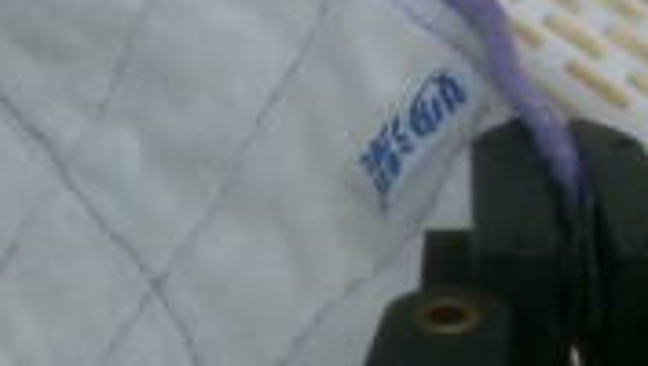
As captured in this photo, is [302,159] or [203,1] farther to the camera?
[203,1]

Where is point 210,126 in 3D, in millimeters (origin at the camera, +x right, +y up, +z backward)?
(-23, 12, -176)

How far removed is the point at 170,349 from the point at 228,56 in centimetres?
6.4

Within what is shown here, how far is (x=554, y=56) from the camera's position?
8.68 inches

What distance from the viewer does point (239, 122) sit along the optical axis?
17.0 centimetres

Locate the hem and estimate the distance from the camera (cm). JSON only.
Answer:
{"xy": [550, 137], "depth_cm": 10.0}

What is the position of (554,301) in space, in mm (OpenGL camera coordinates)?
(23, -12, -77)

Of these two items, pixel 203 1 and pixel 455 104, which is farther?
pixel 203 1

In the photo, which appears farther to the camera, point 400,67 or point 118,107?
point 118,107

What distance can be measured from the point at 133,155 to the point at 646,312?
143 millimetres

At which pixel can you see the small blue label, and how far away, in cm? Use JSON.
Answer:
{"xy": [411, 137], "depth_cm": 13.0}

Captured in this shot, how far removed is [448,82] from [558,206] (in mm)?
50

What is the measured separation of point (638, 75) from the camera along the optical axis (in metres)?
0.213

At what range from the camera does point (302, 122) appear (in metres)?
0.154

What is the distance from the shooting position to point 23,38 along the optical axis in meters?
0.211

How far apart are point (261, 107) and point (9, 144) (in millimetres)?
87

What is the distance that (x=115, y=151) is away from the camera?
0.198 meters

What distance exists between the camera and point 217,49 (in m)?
0.173

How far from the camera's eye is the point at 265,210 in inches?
6.50
